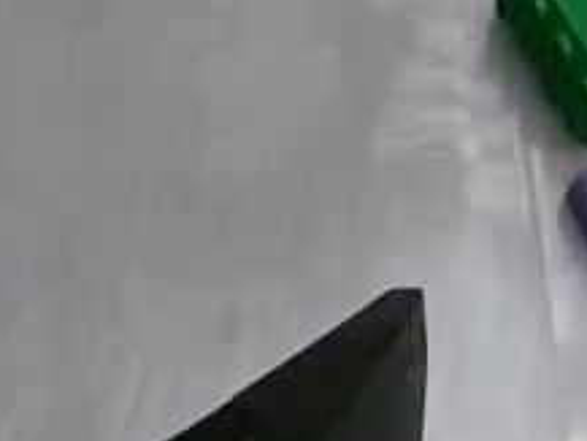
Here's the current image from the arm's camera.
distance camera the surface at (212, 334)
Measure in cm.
24.8cm from the camera.
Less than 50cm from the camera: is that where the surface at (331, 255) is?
Yes
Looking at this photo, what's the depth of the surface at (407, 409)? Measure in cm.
Roughly 9.3cm from the viewpoint.
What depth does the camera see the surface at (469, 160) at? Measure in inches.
10.6in or so.
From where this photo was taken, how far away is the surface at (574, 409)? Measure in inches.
9.2in from the camera.
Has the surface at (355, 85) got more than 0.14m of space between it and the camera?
Yes
